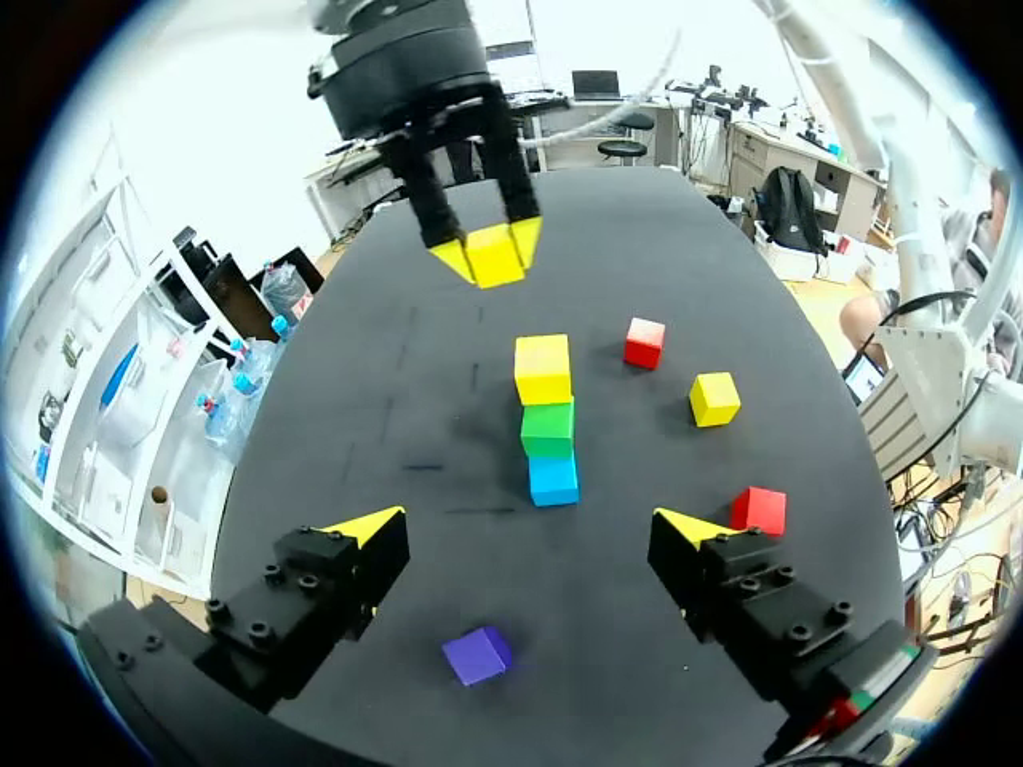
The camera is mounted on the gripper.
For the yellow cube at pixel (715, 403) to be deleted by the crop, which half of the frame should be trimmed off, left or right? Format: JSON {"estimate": "right"}
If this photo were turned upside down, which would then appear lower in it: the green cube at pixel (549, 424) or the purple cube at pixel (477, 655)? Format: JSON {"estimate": "the green cube"}
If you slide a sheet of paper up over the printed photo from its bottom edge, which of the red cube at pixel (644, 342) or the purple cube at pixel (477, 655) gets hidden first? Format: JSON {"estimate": "the purple cube"}
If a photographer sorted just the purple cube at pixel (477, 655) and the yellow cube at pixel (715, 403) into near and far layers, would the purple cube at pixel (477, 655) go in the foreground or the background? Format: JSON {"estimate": "the foreground"}
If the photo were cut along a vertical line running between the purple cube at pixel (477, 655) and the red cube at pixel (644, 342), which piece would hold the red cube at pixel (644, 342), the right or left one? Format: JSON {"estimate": "right"}
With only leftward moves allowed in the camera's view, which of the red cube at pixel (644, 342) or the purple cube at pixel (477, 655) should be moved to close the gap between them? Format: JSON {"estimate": "the red cube"}
